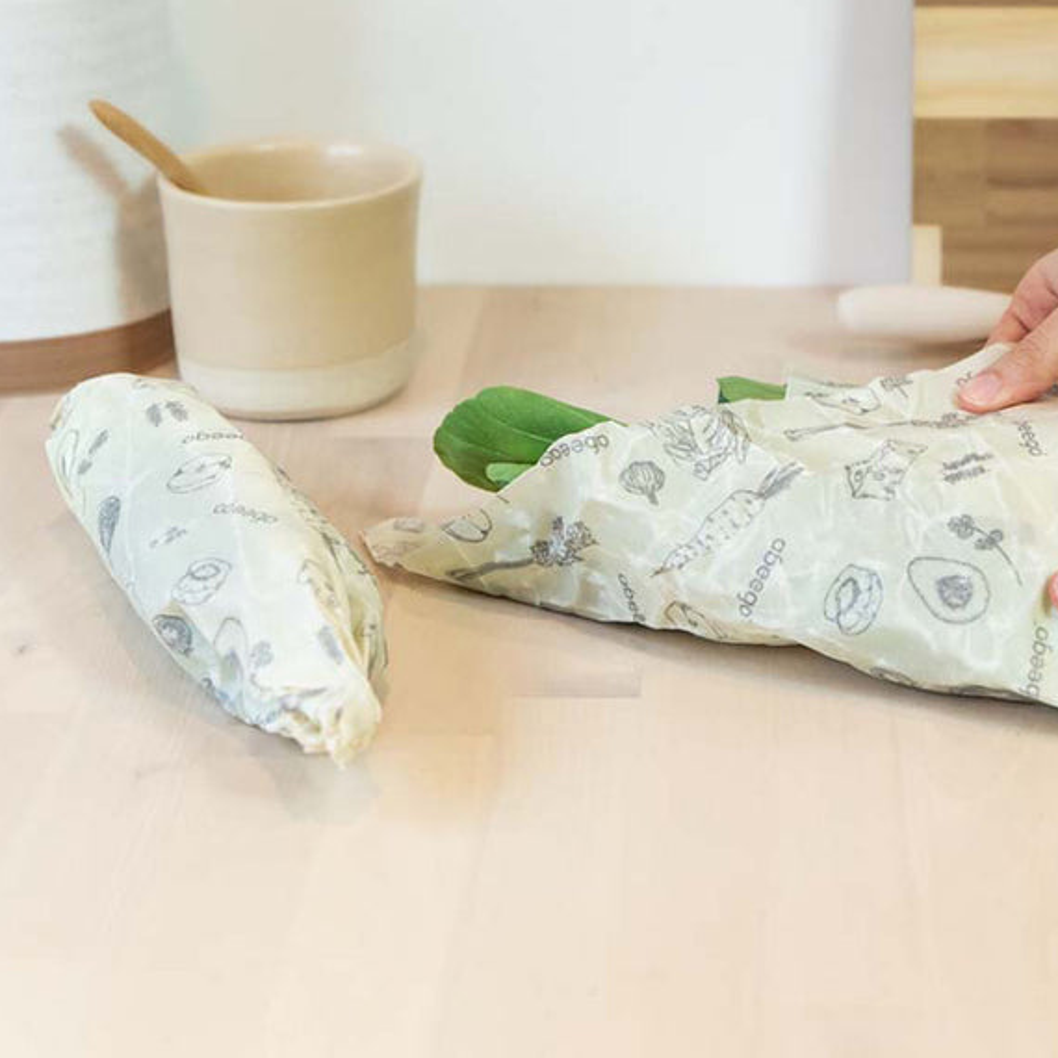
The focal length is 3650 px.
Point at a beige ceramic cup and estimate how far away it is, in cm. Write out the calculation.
Location: (294, 275)
Edges: (283, 416), (305, 141)
Span in the image = sqrt((305 - 283)**2 + (416 - 141)**2) = 276 px
Actual span ~ 11.0 cm
Distance from the camera = focal length * actual span / span in the image = 3650 * 11.0 / 276 = 145.5 cm
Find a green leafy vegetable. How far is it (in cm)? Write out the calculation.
Location: (503, 433)
Edges: (435, 453), (604, 414)
Span in the image = sqrt((604 - 435)**2 + (453 - 414)**2) = 173 px
Actual span ~ 6.4 cm
Distance from the camera = focal length * actual span / span in the image = 3650 * 6.4 / 173 = 135.0 cm
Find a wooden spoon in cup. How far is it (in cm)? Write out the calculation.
Location: (147, 145)
Edges: (93, 101), (205, 192)
Span in the image = sqrt((205 - 93)**2 + (192 - 101)**2) = 144 px
Actual span ~ 5.7 cm
Distance from the camera = focal length * actual span / span in the image = 3650 * 5.7 / 144 = 144.5 cm
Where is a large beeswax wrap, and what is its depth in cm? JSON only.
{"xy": [858, 541], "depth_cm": 125.0}
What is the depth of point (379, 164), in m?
1.50
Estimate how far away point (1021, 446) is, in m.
1.28
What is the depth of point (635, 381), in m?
1.51
